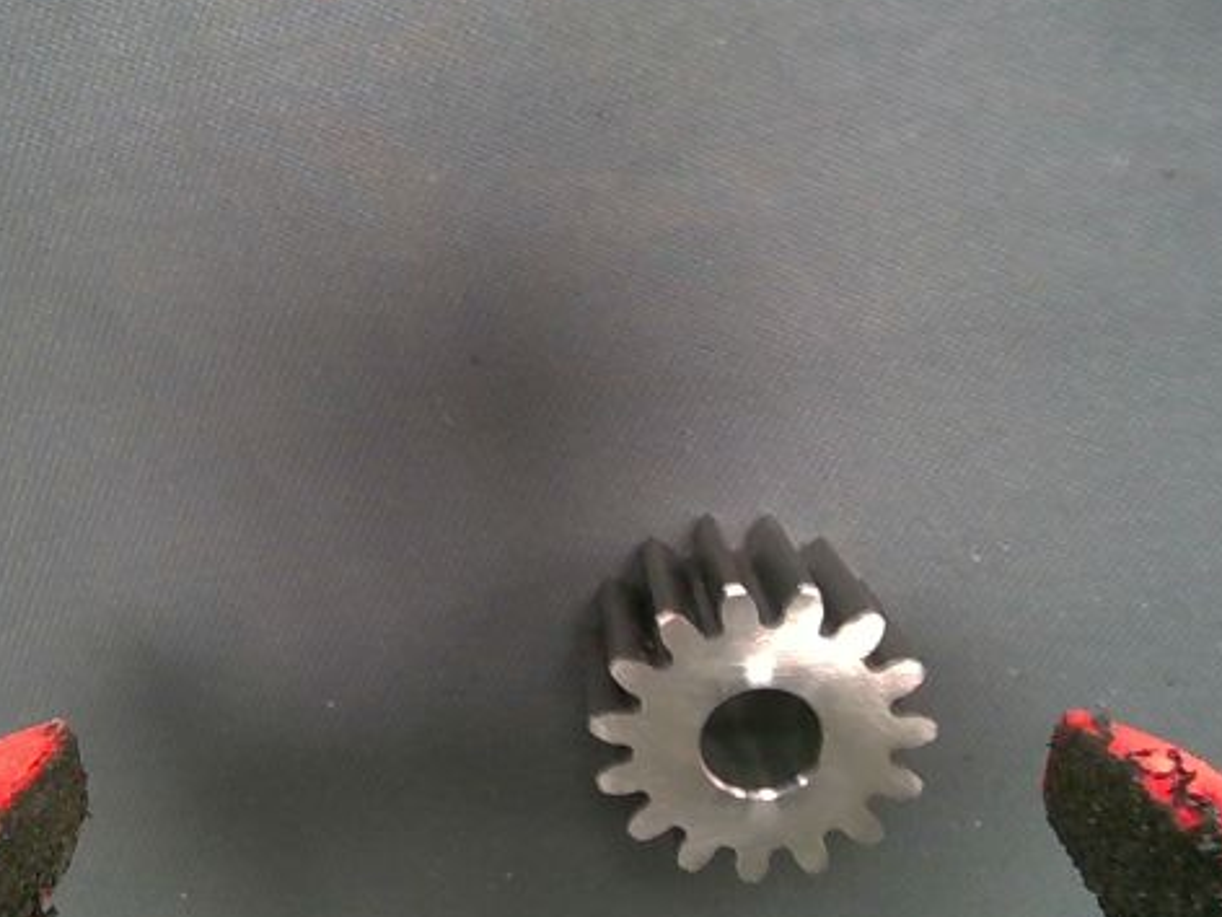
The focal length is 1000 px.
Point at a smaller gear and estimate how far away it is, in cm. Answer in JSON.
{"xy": [757, 669], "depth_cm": 10.7}
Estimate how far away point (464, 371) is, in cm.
12.1
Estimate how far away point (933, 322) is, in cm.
11.6
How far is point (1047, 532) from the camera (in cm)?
12.4
